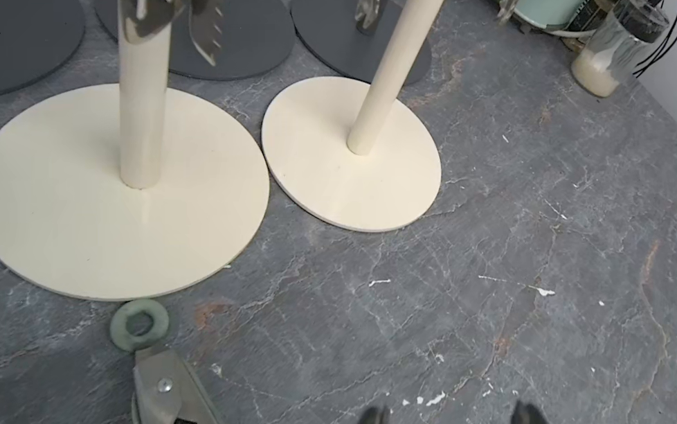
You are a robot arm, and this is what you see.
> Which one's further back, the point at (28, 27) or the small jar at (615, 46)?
the small jar at (615, 46)
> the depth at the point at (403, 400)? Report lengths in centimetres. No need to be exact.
27 cm
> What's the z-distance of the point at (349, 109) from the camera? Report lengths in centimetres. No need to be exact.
38 cm
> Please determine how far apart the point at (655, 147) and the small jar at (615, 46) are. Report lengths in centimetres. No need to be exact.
13 cm
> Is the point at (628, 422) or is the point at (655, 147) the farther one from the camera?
the point at (655, 147)
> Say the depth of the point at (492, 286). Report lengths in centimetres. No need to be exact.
33 cm
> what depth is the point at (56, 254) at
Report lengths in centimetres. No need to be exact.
27 cm
